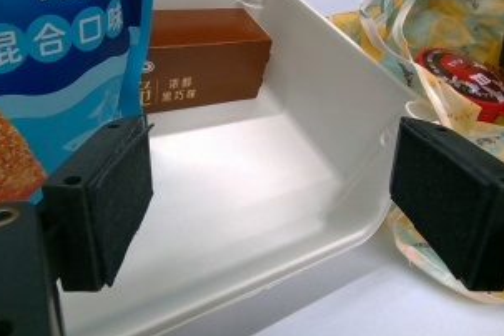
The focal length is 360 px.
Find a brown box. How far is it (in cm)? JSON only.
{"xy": [205, 57], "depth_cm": 23.9}
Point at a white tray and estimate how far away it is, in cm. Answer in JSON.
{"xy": [330, 82], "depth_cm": 23.7}
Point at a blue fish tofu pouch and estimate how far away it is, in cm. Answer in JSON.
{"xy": [22, 65], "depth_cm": 12.3}
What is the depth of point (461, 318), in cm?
19.2
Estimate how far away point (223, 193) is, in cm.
21.8
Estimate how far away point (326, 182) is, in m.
0.240
